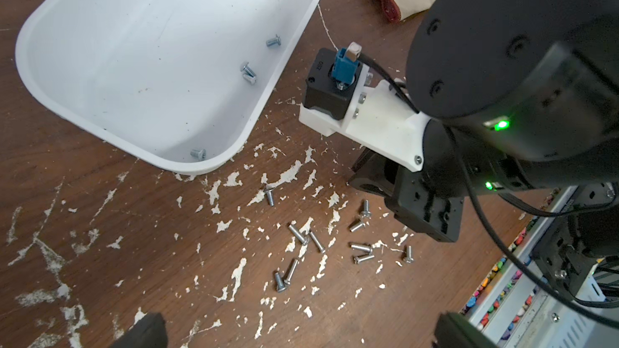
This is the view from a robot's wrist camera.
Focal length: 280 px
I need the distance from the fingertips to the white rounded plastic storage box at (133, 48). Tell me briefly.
It's 0.277 m.
